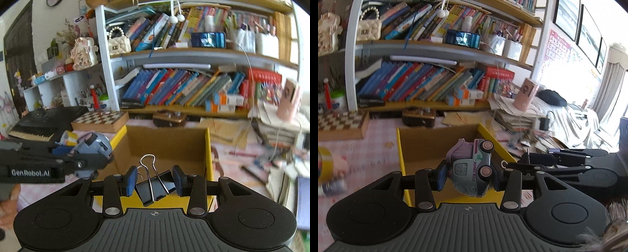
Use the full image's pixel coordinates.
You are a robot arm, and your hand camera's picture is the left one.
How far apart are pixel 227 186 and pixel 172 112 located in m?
0.55

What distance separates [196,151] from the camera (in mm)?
397

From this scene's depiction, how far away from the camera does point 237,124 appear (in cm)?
56.0

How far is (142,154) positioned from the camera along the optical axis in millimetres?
460

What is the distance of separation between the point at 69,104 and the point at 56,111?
11.9 cm

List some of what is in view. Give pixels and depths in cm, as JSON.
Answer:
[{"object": "truck", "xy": [93, 147], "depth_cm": 15.2}, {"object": "black binder clip", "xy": [155, 187], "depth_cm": 12.6}, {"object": "box", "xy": [208, 155], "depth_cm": 27.7}]

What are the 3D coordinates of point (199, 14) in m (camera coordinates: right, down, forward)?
(0.195, -0.531, 0.454)

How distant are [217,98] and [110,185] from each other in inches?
24.41

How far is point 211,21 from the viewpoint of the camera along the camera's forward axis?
43.4 cm

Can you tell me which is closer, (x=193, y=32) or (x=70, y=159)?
(x=70, y=159)

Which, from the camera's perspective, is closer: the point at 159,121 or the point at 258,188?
the point at 258,188

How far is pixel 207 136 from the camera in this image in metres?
0.33

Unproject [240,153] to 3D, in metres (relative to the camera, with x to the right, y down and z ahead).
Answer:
(0.283, 0.064, 0.418)

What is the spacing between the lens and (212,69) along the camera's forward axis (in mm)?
614

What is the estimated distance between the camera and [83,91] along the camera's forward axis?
0.91m

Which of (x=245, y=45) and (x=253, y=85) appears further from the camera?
(x=253, y=85)

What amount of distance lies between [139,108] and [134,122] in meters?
0.08

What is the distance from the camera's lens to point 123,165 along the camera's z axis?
0.41 m
